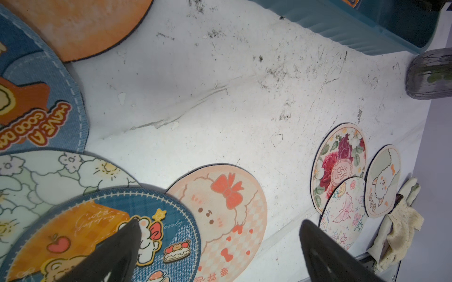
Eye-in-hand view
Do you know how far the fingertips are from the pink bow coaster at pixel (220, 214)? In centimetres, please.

13.1 centimetres.

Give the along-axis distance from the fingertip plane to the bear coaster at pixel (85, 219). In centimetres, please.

4.1 centimetres.

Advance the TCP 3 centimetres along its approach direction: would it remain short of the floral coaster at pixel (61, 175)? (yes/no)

Yes.

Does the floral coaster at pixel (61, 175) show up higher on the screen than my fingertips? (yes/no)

Yes.

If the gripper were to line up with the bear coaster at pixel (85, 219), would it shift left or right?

Left.

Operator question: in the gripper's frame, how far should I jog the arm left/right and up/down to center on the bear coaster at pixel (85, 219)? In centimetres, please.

13.3 centimetres to the left, 4.5 centimetres down.

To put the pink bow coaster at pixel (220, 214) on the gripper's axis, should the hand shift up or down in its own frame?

Down.

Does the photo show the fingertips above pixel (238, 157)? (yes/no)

No.

